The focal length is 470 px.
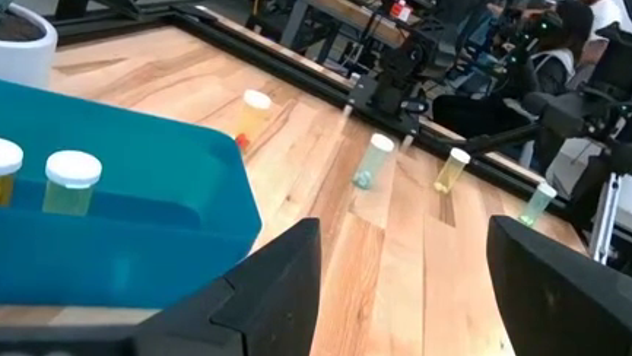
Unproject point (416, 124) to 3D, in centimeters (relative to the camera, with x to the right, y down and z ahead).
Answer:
(16.7, -8.8, 76.3)

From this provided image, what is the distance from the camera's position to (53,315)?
0.918ft

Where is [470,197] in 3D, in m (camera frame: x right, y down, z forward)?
(0.230, 0.029, 0.681)

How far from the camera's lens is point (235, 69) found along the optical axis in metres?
0.734

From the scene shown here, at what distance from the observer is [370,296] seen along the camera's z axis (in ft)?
1.306

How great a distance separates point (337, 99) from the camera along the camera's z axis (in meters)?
0.774

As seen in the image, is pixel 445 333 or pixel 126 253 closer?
pixel 126 253

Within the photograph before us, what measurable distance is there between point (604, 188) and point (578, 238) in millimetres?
92

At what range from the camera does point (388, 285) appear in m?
0.422

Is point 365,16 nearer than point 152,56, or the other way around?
point 152,56

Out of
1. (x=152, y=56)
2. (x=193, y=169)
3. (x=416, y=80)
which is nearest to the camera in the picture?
(x=193, y=169)

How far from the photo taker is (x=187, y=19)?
2.605 feet

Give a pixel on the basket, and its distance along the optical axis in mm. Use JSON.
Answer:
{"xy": [145, 240], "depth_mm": 266}

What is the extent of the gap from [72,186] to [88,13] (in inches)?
18.77

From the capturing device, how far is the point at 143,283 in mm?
288

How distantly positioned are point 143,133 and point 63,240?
0.406ft

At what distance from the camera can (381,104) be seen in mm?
760

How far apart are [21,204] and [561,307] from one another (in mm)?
351
